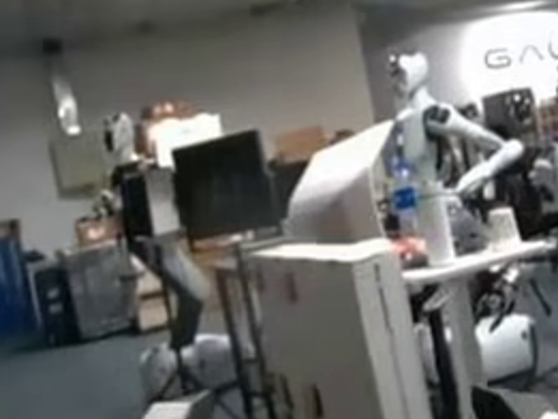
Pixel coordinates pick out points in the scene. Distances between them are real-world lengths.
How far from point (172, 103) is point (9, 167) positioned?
1.81 m

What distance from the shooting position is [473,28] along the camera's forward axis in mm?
6541

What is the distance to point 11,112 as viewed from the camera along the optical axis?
7414 millimetres

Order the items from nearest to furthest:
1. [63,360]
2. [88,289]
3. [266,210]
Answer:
[266,210]
[63,360]
[88,289]

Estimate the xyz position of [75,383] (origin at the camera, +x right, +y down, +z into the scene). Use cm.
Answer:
(-132.9, 114.6, 464.4)

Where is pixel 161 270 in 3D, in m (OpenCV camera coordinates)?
(-0.594, 0.313, 3.612)

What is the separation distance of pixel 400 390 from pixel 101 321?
5.14 m

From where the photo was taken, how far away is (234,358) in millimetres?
3420

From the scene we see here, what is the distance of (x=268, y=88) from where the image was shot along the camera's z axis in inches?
286.89

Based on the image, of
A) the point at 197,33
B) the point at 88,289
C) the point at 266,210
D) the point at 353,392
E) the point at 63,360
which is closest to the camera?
the point at 353,392

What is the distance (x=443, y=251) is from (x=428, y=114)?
5.126 feet

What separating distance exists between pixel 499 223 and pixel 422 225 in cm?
19.7

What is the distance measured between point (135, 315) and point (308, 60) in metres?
3.14

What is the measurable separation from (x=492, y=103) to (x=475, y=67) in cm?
37.8

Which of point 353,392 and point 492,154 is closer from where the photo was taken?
point 353,392

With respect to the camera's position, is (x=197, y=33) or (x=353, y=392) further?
(x=197, y=33)

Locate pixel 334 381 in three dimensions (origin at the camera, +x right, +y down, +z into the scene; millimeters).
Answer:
(130, 399, 1610)

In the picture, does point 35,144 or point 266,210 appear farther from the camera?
point 35,144

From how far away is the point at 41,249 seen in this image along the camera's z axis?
293.56 inches

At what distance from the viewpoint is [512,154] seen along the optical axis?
115.39 inches

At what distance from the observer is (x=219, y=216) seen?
2306 mm

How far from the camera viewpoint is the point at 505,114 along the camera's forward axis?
6540mm

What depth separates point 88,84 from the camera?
7311 mm
